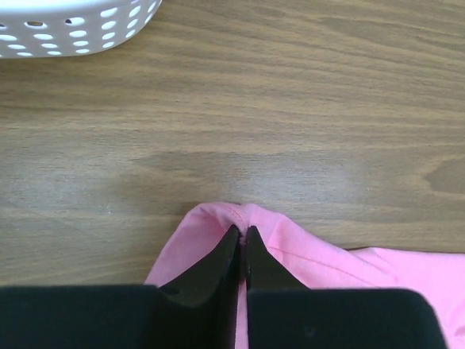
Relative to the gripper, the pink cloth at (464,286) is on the right.
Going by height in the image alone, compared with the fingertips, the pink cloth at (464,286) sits lower.
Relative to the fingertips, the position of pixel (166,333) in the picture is lower.
